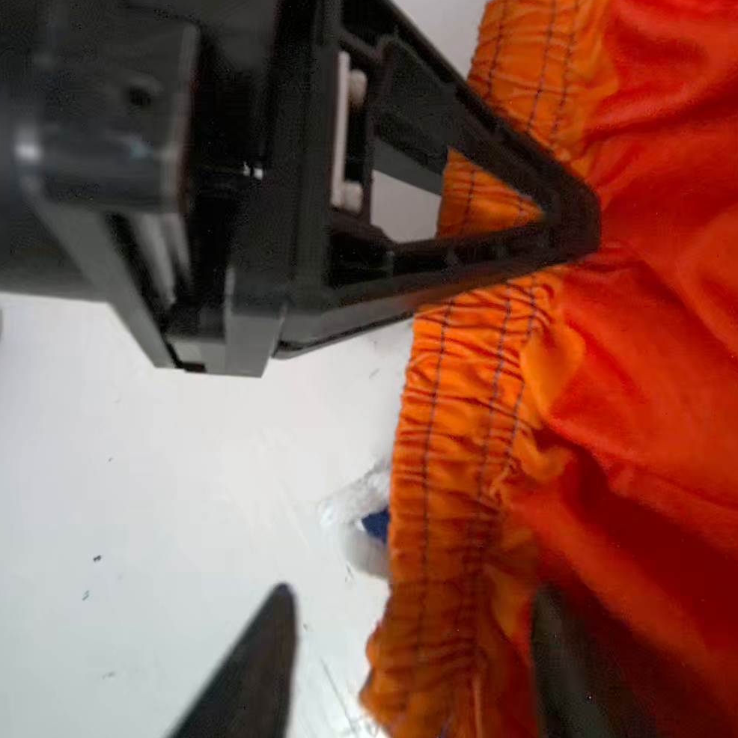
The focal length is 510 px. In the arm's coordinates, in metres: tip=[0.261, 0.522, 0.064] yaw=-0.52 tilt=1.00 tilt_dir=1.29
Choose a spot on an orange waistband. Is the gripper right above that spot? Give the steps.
Orange waistband: at (475, 383)
Spot straight below the gripper: (429, 607)
Error right in the image ≈ 0.014 m
Error up in the image ≈ 0.042 m
Image right, in the arm's axes = (cos(yaw), sin(yaw)) = (cos(-0.52), sin(-0.52)) = (0.868, -0.497)
Image up, in the arm's axes = (-sin(yaw), cos(yaw)) = (0.497, 0.868)
Move = error right × image right + error up × image up = 0.014 × (0.868, -0.497) + 0.042 × (0.497, 0.868) = (0.033, 0.029) m
Goal = tip + move = (0.261, 0.522) + (0.033, 0.029) = (0.294, 0.551) m
Distance to move = √(0.033² + 0.029²) = 0.044 m
Lined up (within 0.02 m)? 0.044 ≥ 0.02, so no
